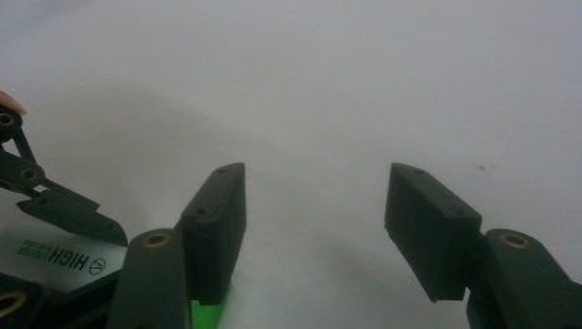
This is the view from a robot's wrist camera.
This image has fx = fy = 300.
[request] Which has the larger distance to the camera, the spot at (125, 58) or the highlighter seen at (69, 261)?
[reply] The spot at (125, 58).
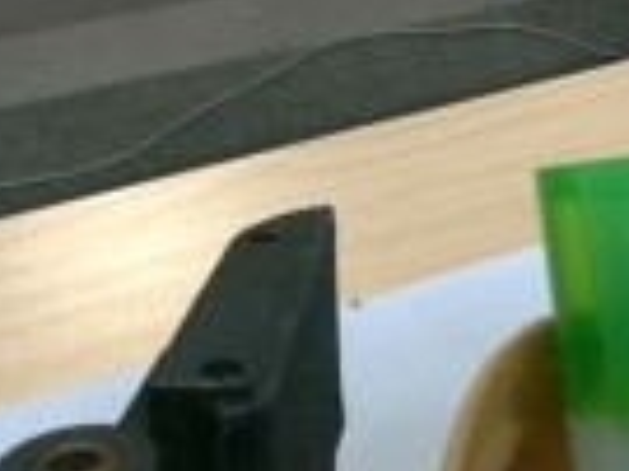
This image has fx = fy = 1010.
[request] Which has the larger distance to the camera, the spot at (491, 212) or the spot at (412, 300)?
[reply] The spot at (491, 212).
